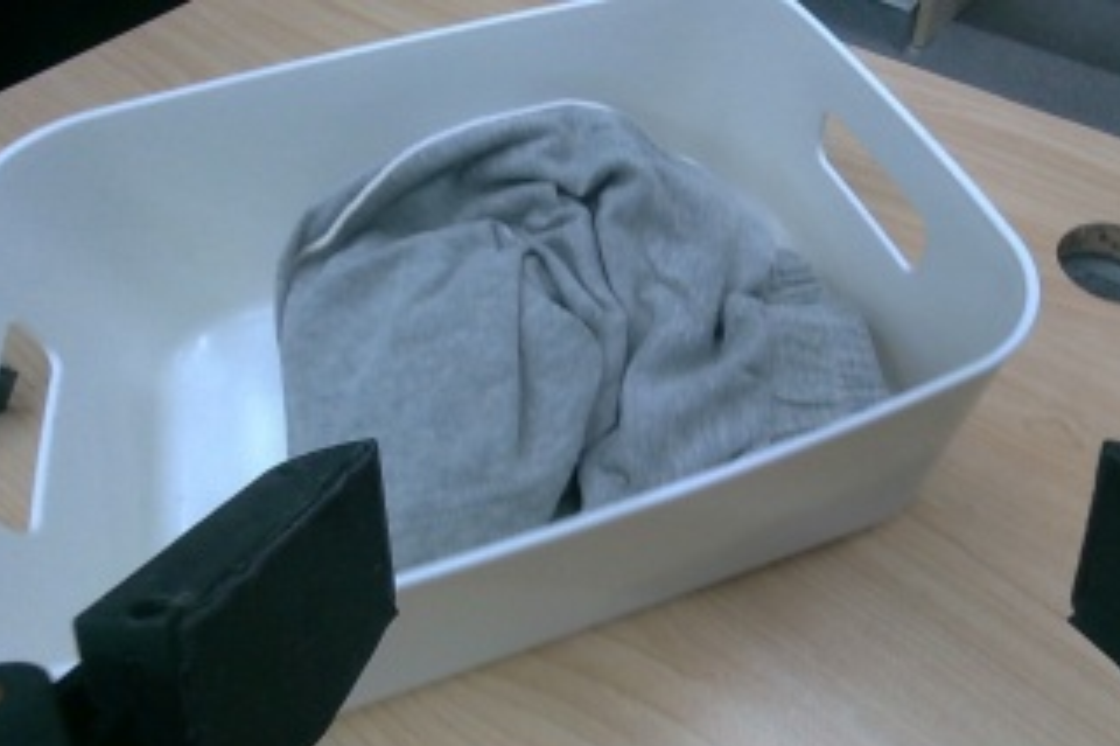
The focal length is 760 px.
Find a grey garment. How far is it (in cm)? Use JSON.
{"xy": [558, 323], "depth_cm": 26.2}
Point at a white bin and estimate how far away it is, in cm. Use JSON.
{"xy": [124, 218], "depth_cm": 26.6}
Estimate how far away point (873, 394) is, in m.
0.265
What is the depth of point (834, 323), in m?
0.276
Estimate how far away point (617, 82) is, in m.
0.301
